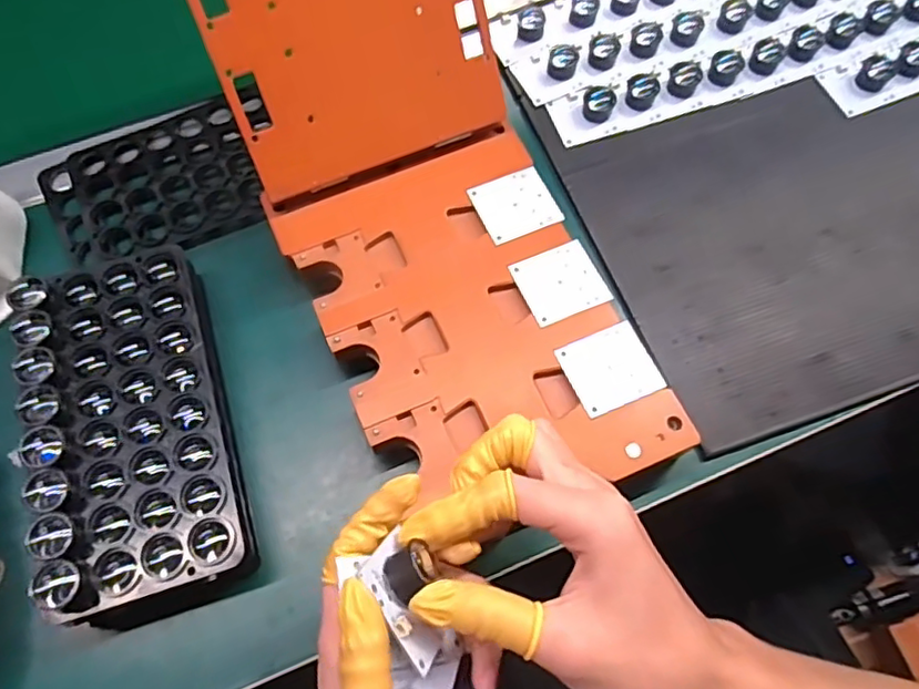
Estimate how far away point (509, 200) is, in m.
0.40
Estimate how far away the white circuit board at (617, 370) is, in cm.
36.4
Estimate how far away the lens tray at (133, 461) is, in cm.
35.7
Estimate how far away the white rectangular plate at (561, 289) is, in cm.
38.4
